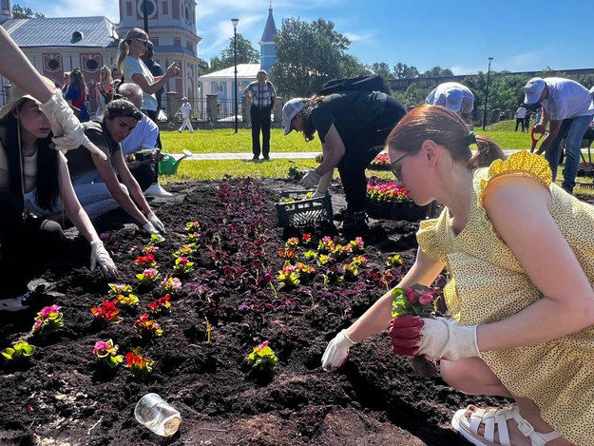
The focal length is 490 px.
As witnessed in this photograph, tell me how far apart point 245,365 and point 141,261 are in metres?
1.51

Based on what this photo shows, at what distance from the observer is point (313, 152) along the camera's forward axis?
515 inches

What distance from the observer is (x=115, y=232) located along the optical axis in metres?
4.25

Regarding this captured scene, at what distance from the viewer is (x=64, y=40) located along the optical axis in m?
42.2

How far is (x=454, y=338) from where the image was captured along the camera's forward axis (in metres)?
1.55

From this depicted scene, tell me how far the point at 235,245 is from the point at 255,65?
70.5m

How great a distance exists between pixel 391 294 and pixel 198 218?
3.53 m

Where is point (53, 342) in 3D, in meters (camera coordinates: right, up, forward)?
(-1.26, -0.62, 2.52)

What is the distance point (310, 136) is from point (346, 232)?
3.19ft

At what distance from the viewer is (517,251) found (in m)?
1.44

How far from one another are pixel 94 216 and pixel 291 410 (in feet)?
10.8

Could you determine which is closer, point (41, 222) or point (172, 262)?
point (41, 222)

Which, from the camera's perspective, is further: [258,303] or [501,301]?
[258,303]

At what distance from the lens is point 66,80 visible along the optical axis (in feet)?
31.4

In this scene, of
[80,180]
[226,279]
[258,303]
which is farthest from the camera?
[80,180]

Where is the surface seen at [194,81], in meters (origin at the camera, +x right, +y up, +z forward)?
(-9.73, 13.41, 46.30)

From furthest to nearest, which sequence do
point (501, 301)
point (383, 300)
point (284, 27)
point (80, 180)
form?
1. point (284, 27)
2. point (80, 180)
3. point (383, 300)
4. point (501, 301)

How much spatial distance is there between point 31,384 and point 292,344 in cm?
118

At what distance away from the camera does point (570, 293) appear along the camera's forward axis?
138cm

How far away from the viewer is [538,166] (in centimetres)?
145

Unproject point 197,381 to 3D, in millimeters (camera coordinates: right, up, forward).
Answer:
(-443, -705, 2169)

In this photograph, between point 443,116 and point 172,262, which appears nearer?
point 443,116

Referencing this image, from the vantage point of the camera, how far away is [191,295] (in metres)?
3.07
